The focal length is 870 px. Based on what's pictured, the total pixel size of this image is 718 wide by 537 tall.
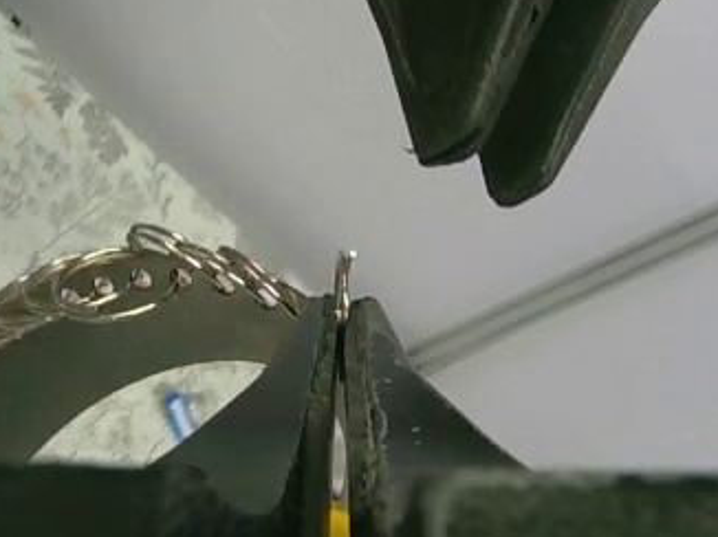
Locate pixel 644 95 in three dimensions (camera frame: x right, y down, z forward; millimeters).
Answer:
(292, -177, 873)

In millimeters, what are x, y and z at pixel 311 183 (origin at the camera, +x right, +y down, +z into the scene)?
(-52, -94, 940)

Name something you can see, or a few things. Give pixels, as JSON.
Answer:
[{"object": "thin grey metal keyring", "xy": [139, 262]}]

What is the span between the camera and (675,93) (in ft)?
2.862

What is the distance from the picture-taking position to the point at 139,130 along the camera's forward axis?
2.876ft

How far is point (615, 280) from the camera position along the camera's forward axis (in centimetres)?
103.1

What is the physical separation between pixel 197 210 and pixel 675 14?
1.627 feet

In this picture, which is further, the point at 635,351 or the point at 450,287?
the point at 450,287

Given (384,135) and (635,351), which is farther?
(635,351)

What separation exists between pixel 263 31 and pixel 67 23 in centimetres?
18.5

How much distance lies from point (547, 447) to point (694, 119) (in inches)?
15.26

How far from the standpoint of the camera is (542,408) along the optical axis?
1.000 meters

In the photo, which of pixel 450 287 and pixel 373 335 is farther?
pixel 450 287

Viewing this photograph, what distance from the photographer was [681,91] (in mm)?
870

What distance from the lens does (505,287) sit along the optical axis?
3.499 feet

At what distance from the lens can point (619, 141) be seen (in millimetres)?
915

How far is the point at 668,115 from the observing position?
89.1 centimetres

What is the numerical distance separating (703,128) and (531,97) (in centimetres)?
81.9
